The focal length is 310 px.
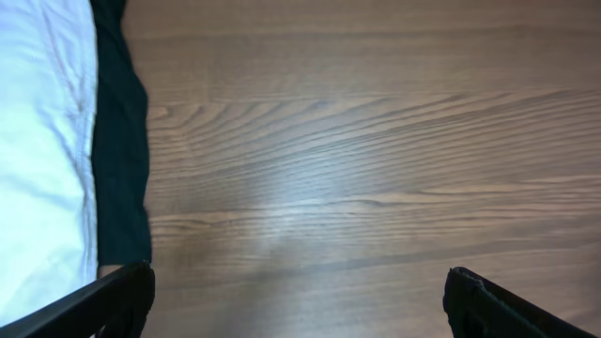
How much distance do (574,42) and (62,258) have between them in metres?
0.68

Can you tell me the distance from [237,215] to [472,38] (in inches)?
15.35

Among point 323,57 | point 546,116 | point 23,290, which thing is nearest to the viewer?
point 23,290

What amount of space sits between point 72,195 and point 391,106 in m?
0.36

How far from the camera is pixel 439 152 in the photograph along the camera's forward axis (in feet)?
1.25

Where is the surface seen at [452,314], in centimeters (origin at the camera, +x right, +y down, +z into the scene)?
(4.5, 4.4, 9.1)

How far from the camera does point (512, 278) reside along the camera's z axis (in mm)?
368

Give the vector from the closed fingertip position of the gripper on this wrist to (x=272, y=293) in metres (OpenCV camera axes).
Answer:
(-0.030, 0.100, 0.234)

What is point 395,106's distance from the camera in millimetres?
383

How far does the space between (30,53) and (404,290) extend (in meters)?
0.45

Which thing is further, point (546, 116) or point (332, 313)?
point (546, 116)

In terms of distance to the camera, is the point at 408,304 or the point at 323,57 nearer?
the point at 408,304

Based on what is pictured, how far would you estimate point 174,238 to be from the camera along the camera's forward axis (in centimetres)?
32.4

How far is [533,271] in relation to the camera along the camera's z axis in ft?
1.23

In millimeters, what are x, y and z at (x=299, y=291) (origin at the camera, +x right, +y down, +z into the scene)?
(-3, 133, 333)

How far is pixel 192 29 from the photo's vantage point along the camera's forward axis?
36.3 centimetres

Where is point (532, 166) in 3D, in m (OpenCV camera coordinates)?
(0.303, -0.004, 0.396)

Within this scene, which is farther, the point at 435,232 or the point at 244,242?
the point at 435,232

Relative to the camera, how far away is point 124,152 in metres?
0.32

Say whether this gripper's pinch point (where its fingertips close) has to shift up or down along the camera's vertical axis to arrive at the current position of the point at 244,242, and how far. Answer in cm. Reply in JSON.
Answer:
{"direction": "down", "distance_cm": 4.6}

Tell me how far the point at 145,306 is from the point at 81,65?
0.31 m

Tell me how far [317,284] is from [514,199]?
27.2 cm

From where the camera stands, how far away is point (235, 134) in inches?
13.79

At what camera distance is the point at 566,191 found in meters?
0.40

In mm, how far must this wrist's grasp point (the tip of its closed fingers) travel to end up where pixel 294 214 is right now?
251

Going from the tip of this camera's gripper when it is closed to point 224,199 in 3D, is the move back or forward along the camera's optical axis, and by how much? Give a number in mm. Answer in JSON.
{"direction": "forward", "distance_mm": 242}

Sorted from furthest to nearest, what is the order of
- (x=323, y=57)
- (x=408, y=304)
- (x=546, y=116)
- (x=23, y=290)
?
(x=546, y=116), (x=323, y=57), (x=408, y=304), (x=23, y=290)
